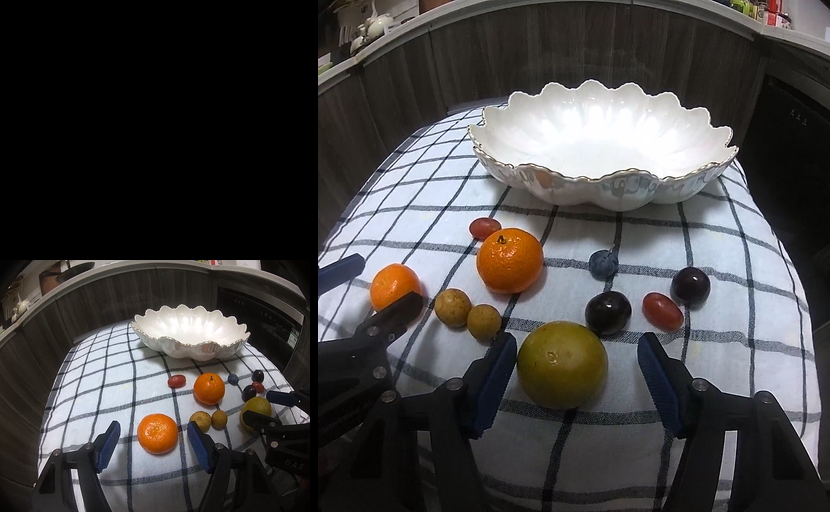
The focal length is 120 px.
Input: Distance of the soft checked cloth located at (87,379) from the lens? I need it in millimetres. Number only.
Output: 221
Input: From where this photo was taken, how far away is the point at (116,399)? I need it in millimetres. Number only.
Output: 182
Input: What's the depth to the point at (223,434)? I need it in millimetres. Number only.
Output: 126
